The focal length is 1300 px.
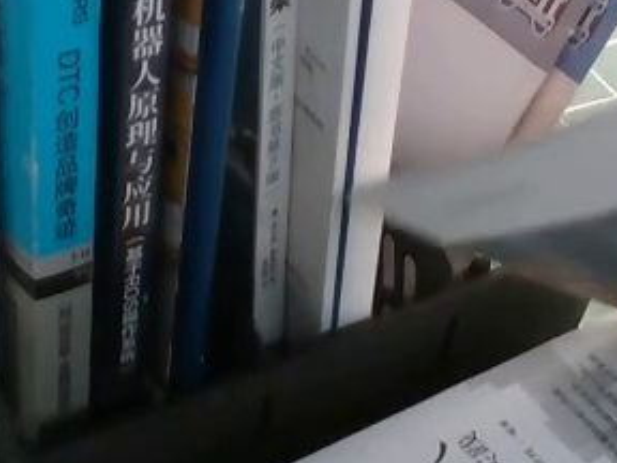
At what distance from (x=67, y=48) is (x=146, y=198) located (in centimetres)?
5.8

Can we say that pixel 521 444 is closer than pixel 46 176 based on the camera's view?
No

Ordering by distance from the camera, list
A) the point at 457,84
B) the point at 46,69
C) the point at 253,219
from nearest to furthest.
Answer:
the point at 46,69, the point at 253,219, the point at 457,84

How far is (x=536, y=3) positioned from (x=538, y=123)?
0.144 ft

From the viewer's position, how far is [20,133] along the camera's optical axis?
364 millimetres

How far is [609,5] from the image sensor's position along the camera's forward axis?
0.465 m

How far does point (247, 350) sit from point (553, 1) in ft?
0.555

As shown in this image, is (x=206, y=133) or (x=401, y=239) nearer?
(x=206, y=133)

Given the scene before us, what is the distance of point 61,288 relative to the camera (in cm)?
40.1

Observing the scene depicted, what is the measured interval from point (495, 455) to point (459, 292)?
2.34 inches

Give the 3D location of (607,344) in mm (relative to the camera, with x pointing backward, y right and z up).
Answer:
(-508, 118, -44)

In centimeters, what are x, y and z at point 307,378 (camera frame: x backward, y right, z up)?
(-43.2, 0.0, -4.9)

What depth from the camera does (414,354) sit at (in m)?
0.464

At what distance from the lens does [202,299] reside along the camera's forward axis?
41.7 cm

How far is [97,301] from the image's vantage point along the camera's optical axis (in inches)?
16.20

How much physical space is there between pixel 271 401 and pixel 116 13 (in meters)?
0.143

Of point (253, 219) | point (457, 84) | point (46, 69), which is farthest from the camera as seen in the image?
point (457, 84)

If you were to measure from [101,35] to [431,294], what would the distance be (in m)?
0.166

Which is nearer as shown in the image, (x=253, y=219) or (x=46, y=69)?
(x=46, y=69)

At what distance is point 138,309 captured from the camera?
0.417m

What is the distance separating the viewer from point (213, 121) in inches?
14.71

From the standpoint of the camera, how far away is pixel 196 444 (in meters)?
0.415

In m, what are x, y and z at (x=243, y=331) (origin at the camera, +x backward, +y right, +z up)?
(-0.444, -0.022, -0.034)
